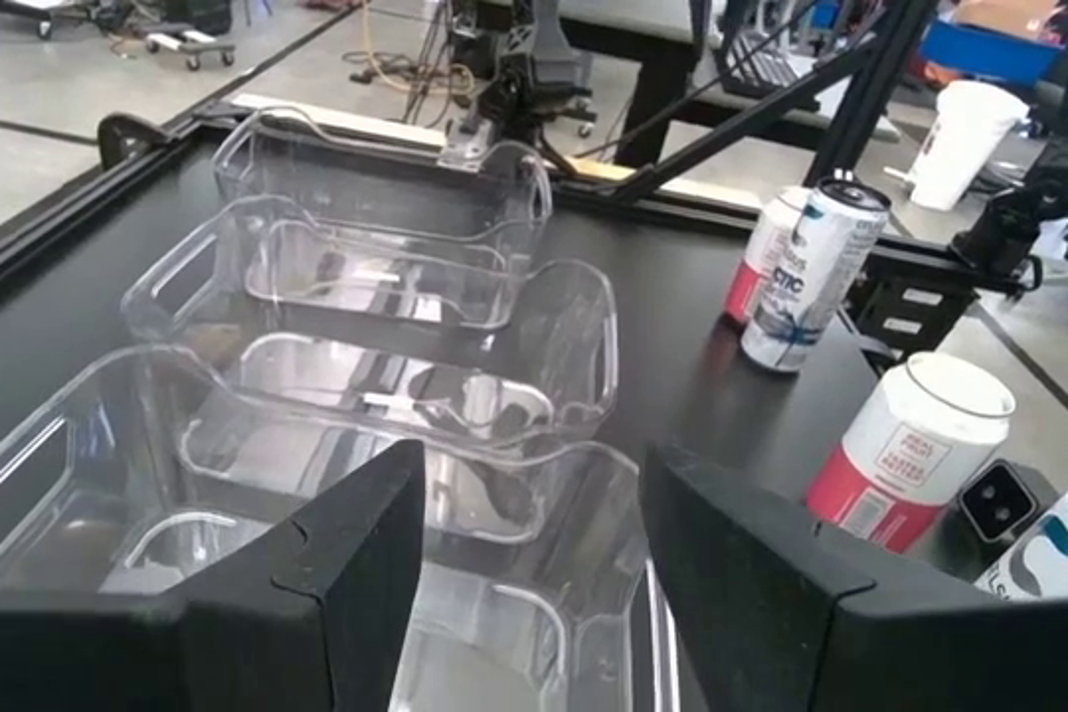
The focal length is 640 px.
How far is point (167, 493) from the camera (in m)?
0.34
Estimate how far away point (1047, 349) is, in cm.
291.5
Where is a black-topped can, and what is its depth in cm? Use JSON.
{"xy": [841, 224], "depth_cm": 46.9}
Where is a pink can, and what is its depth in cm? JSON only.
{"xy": [930, 428], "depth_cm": 33.5}
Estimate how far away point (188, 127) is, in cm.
76.1
